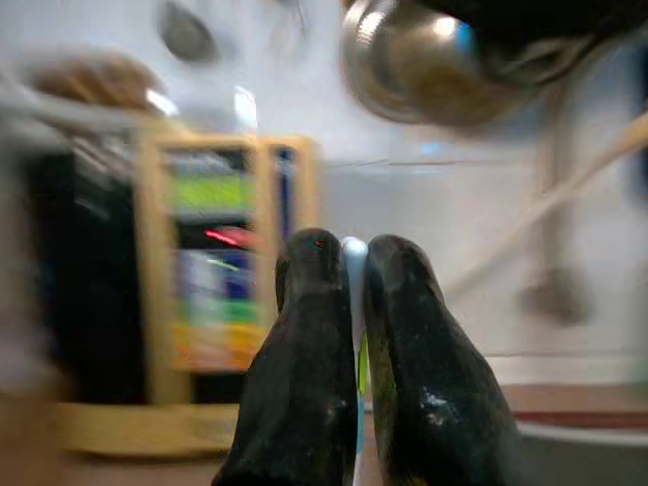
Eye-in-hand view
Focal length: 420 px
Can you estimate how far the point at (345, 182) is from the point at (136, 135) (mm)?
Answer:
around 242mm
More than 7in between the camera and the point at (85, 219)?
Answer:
yes
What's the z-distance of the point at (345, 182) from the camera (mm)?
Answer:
around 499mm
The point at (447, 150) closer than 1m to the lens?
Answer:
yes
